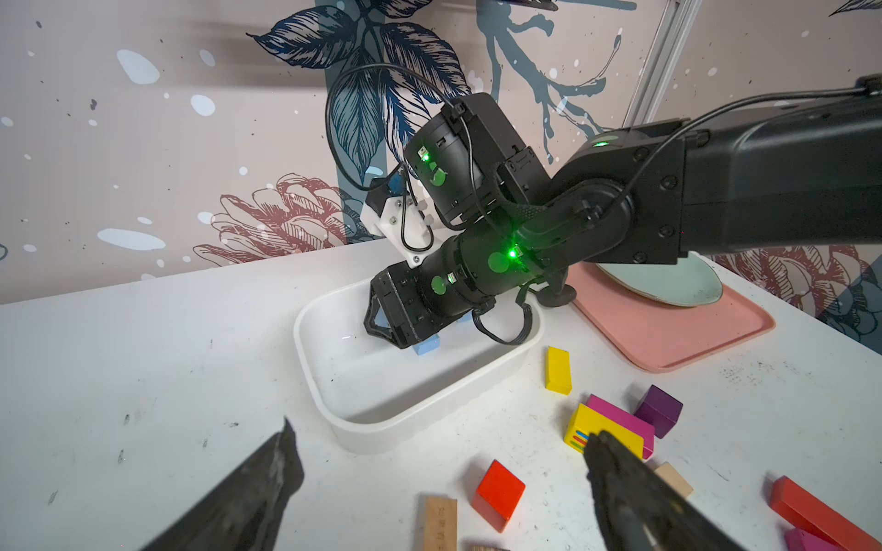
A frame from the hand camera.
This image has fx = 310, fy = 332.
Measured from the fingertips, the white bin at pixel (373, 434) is 16.5 cm away.
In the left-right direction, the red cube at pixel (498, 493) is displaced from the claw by 4.5 cm to the right.
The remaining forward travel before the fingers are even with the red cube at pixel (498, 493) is 7.6 cm.
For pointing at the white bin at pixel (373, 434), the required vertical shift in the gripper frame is down.
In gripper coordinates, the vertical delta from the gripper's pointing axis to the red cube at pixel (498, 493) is 16.1 cm down.
